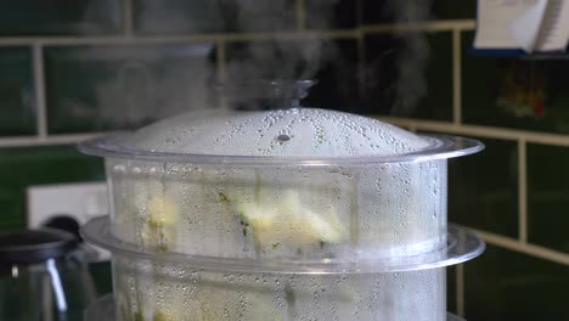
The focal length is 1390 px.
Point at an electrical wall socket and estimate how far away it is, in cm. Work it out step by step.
Pixel: (67, 204)
Endpoints: (27, 200), (107, 208)
Size in the image = sqrt((107 - 27)^2 + (208 - 200)^2) = 80 px
Actual size ≈ 8.9 cm
Distance from the camera = focal length * actual size / size in the image = 1390 * 8.9 / 80 = 154.6 cm
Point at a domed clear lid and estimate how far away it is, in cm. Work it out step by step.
Pixel: (277, 136)
Endpoints: (84, 144), (482, 147)
Size in the image = sqrt((482 - 84)^2 + (147 - 144)^2) = 398 px
Actual size ≈ 31.2 cm
Distance from the camera = focal length * actual size / size in the image = 1390 * 31.2 / 398 = 109.0 cm
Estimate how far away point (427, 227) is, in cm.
108.7
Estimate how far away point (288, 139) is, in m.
1.076
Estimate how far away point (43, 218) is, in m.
1.531
